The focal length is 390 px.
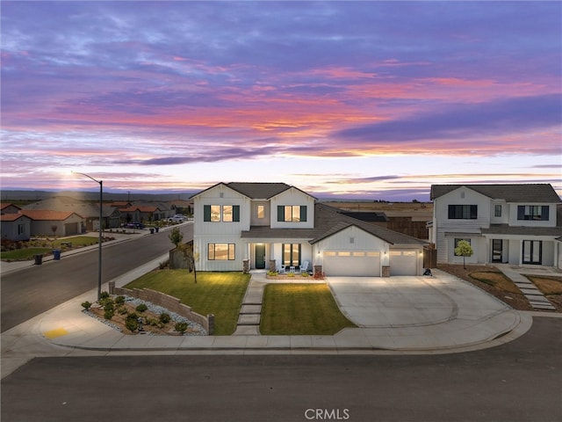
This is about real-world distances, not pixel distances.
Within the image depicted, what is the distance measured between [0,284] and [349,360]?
26380mm

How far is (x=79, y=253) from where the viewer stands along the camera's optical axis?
44.0m

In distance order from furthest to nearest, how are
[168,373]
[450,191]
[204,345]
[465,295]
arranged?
[450,191]
[465,295]
[204,345]
[168,373]

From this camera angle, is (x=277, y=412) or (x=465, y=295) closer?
(x=277, y=412)

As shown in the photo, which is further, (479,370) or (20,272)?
(20,272)

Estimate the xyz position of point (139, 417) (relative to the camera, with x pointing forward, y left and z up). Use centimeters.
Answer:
(1120, 406, -590)

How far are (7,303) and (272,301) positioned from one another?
623 inches

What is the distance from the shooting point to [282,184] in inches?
1439

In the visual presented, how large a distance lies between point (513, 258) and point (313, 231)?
60.8 feet

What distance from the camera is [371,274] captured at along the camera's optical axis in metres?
30.5

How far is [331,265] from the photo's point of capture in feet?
100

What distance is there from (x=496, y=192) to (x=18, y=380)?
38.2 meters

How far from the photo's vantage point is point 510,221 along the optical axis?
119ft

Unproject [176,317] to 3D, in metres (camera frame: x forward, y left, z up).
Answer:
(20.78, 5.53, -5.67)

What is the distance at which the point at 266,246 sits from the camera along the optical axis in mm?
32656

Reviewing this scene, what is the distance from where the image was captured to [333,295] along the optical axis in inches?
973

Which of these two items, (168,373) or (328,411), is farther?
(168,373)

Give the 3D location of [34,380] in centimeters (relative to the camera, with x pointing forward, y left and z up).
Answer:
(1362, 858, -589)

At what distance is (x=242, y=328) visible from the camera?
18953 mm

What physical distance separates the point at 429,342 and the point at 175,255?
23030 millimetres

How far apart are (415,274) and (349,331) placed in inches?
583

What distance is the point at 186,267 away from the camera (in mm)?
34094

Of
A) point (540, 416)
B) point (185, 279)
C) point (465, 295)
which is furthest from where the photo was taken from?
point (185, 279)
